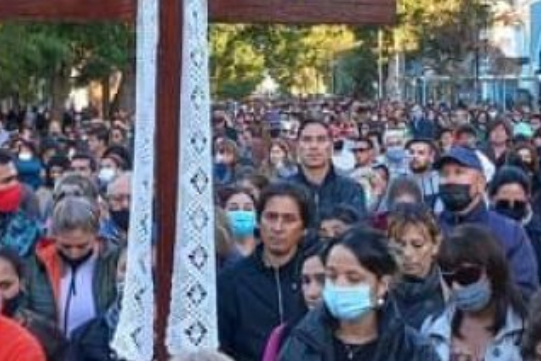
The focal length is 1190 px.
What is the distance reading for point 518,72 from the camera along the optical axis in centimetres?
5788

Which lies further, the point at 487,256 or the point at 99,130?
the point at 99,130

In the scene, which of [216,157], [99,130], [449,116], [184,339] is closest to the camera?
[184,339]

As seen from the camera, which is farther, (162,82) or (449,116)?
(449,116)

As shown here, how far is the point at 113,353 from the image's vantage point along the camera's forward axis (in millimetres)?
4088

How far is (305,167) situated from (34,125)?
21180 millimetres

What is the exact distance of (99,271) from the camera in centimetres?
569

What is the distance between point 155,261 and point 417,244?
5.91 feet

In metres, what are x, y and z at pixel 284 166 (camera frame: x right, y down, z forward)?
(0.14, -0.14, 11.81)

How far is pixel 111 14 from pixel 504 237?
2.82 m

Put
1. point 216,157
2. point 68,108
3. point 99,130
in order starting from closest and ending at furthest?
point 216,157
point 99,130
point 68,108

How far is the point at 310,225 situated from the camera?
557 cm

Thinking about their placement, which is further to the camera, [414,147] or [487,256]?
[414,147]

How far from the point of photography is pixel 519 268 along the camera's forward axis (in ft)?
19.4

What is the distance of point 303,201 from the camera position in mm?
5333

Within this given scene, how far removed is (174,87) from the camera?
12.9 feet

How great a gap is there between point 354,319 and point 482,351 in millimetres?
580

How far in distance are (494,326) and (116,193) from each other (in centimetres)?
354

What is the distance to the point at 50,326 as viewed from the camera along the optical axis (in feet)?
15.3

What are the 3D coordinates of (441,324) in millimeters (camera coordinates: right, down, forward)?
(631, 530, 4422)

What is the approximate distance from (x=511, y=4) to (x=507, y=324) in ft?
125

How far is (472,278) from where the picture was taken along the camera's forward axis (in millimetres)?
4335

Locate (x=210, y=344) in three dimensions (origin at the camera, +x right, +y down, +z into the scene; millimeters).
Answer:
(-194, 527, 3854)
